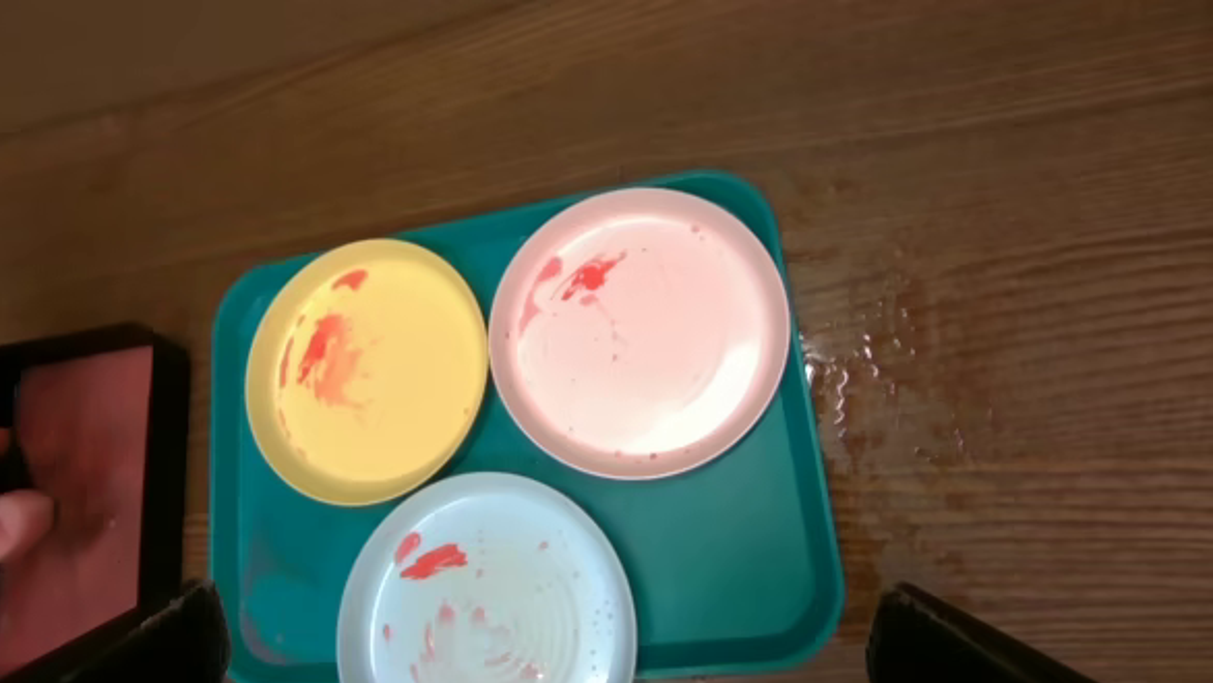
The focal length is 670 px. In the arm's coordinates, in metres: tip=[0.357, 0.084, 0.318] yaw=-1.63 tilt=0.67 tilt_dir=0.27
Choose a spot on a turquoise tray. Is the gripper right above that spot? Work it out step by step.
Turquoise tray: at (723, 535)
Going straight down, the gripper lands at: (679, 536)
Offset right in the picture ~ 0.026 m
Offset up in the picture ~ 0.002 m
Picture right, in the arm's axes = (cos(yaw), sin(yaw)) = (cos(-1.63), sin(-1.63)) = (-0.059, -0.998)
Picture up, in the arm's axes = (-sin(yaw), cos(yaw)) = (0.998, -0.059)
Move = offset right * picture right + offset up * picture up = 0.026 * (-0.059, -0.998) + 0.002 * (0.998, -0.059) = (0.000, -0.026) m
Goal = tip + move = (0.357, 0.084) + (0.000, -0.026) = (0.357, 0.058) m
Length of the move = sqrt(0.000**2 + (-0.026)**2) = 0.026 m
Lined up (within 0.02 m)? 0.026 >= 0.02, so no
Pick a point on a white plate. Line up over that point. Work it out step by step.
White plate: at (489, 628)
Going straight down, the gripper lands at: (679, 536)
Offset right in the picture ~ -0.114 m
Offset up in the picture ~ -0.056 m
Picture right, in the arm's axes = (cos(yaw), sin(yaw)) = (cos(-1.63), sin(-1.63)) = (-0.059, -0.998)
Picture up, in the arm's axes = (-sin(yaw), cos(yaw)) = (0.998, -0.059)
Move = offset right * picture right + offset up * picture up = -0.114 * (-0.059, -0.998) + (-0.056) * (0.998, -0.059) = (-0.049, 0.117) m
Goal = tip + move = (0.357, 0.084) + (-0.049, 0.117) = (0.308, 0.201) m
Length of the move = sqrt((-0.049)**2 + 0.117**2) = 0.127 m
Already lined up (within 0.02 m)? 0.127 >= 0.02, so no
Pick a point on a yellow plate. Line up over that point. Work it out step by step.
Yellow plate: at (369, 344)
Going straight down, the gripper lands at: (679, 536)
Offset right in the picture ~ -0.214 m
Offset up in the picture ~ 0.130 m
Picture right, in the arm's axes = (cos(yaw), sin(yaw)) = (cos(-1.63), sin(-1.63)) = (-0.059, -0.998)
Picture up, in the arm's axes = (-sin(yaw), cos(yaw)) = (0.998, -0.059)
Move = offset right * picture right + offset up * picture up = -0.214 * (-0.059, -0.998) + 0.130 * (0.998, -0.059) = (0.142, 0.206) m
Goal = tip + move = (0.357, 0.084) + (0.142, 0.206) = (0.499, 0.290) m
Length of the move = sqrt(0.142**2 + 0.206**2) = 0.250 m
Already lined up (within 0.02 m)? 0.250 >= 0.02, so no
